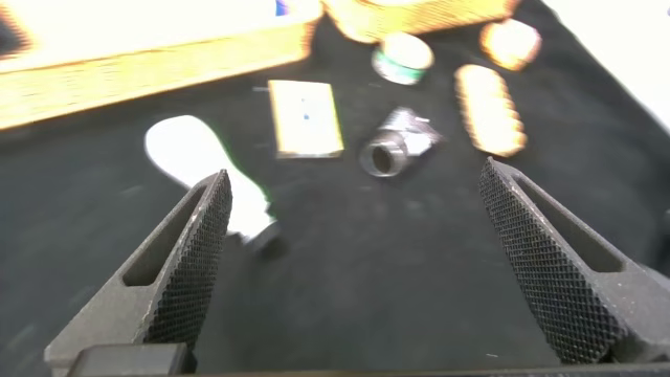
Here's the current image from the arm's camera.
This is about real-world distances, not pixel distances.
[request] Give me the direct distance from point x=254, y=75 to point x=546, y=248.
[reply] About 37.9 cm
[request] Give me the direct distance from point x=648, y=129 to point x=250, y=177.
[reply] About 73.4 cm
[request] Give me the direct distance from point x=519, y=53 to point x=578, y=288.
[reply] About 59.1 cm
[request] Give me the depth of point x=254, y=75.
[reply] About 40.3 cm
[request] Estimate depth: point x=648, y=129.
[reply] About 62.0 cm
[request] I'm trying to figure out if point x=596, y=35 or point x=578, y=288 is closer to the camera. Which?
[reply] Point x=578, y=288
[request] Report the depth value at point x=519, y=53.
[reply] About 55.0 cm
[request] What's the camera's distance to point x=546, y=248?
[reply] About 8.6 cm
